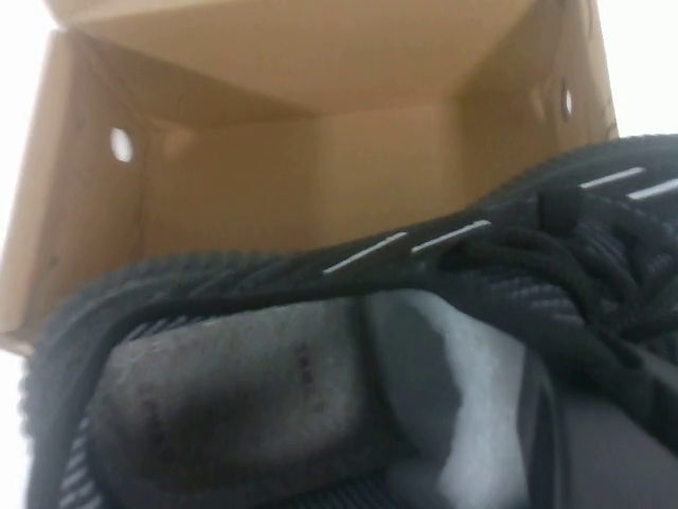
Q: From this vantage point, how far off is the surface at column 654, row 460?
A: 8.5 cm
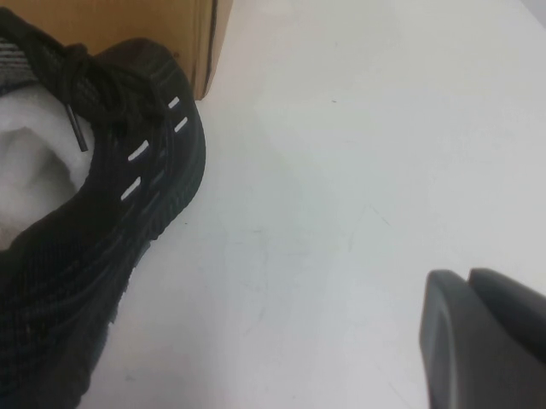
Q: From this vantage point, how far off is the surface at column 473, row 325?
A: 9.4 cm
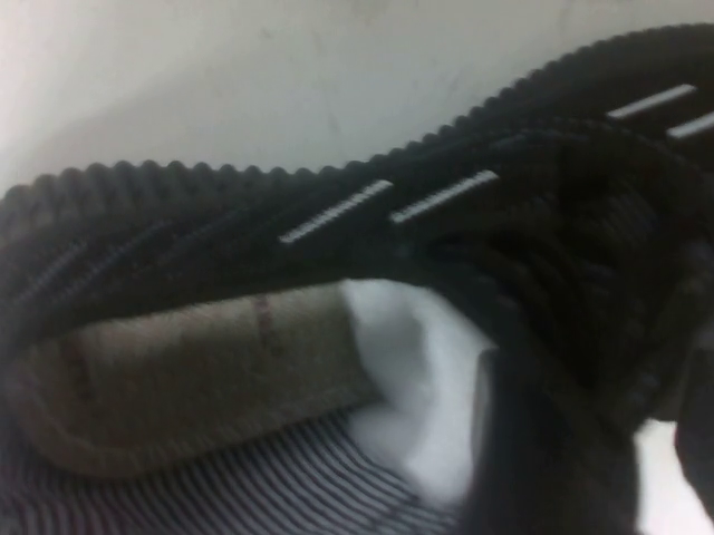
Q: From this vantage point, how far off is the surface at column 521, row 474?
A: 8.5 cm
